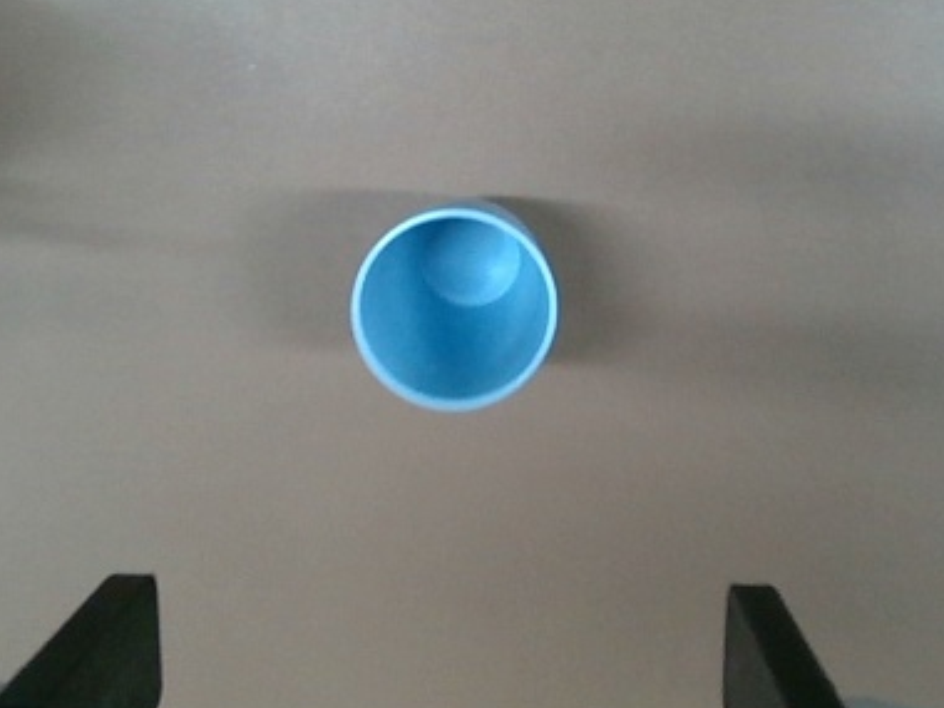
Ignoring sideways offset, the blue cup at (x=455, y=289) is ahead of the fingertips along the gripper's axis by 30.9 cm.
